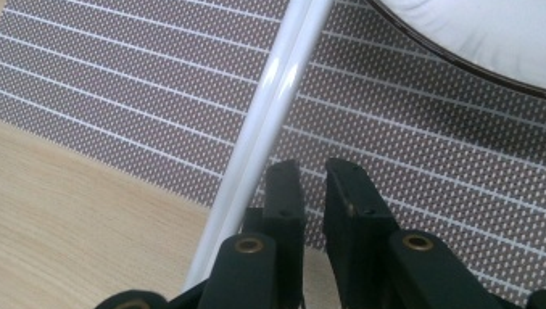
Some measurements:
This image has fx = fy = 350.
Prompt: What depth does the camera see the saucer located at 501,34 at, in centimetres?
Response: 10.6 cm

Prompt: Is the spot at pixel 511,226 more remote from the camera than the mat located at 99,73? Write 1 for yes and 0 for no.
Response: 0

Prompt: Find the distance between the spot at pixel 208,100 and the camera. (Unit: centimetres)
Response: 14.0 cm

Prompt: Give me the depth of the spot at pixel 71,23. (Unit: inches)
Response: 6.4 in

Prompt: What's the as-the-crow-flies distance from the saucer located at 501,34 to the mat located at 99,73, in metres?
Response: 0.154 m

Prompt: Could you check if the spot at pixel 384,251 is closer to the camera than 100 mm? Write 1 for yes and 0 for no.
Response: 1

